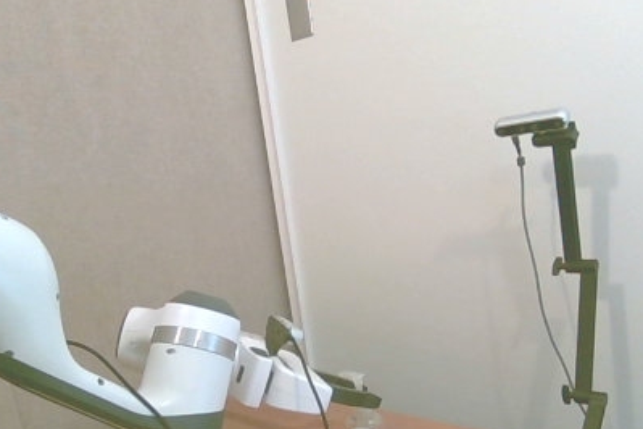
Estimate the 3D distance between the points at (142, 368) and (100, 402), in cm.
17.1
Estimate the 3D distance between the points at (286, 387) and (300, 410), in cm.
3.3
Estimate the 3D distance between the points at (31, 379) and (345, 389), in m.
0.41
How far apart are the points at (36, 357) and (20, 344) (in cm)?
1.7
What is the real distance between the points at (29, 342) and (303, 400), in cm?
32.8
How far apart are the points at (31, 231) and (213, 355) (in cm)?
23.4
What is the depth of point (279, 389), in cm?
76.2
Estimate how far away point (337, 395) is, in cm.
84.5
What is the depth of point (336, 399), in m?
0.84
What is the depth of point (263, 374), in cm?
75.8
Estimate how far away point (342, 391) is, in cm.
84.7
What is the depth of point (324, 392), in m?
0.77
